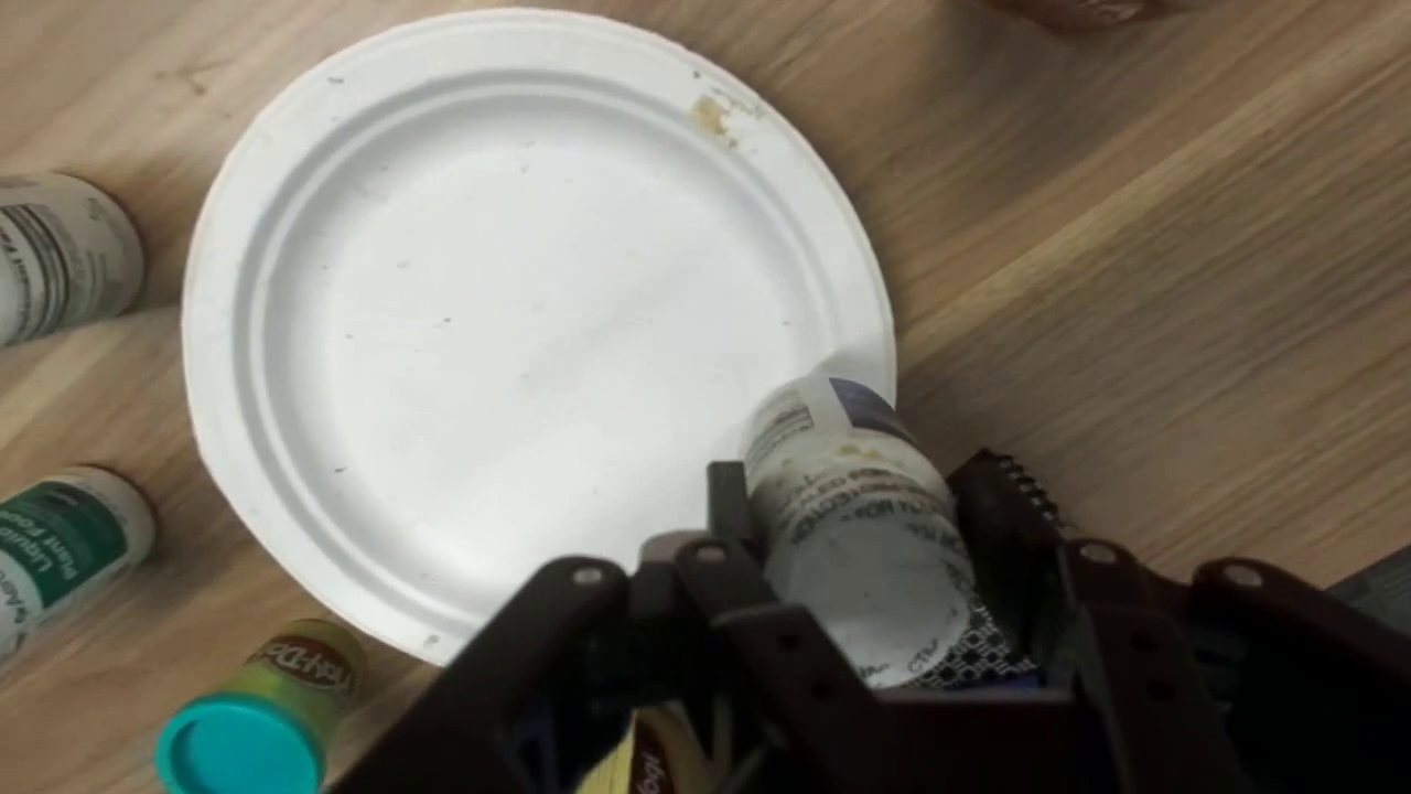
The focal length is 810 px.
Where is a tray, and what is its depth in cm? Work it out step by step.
Position in the image: (528, 320)
Opposite edges: (210, 473), (790, 125)
Size in pixels = sqrt((790 - 210)^2 + (473 - 125)^2) = 676 px
Physical size: about 21.0 cm
Distance from the camera = focal length * physical size / size in pixels = 810 * 21.0 / 676 = 25.2 cm
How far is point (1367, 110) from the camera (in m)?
0.238
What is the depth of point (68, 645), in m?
0.307
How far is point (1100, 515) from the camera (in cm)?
28.4
